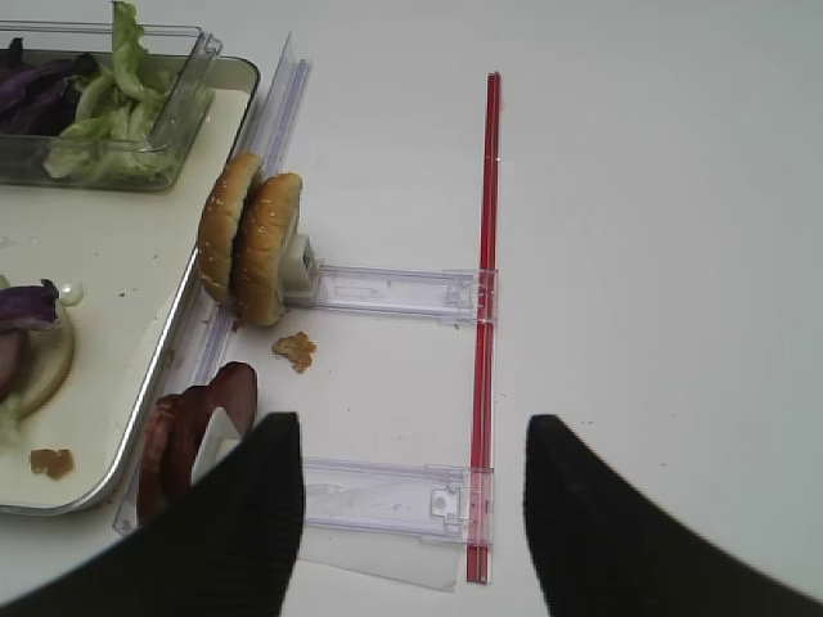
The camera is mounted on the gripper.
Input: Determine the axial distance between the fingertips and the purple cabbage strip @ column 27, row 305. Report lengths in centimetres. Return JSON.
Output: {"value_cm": 22.3}
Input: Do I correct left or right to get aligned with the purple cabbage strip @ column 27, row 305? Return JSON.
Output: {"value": "left"}
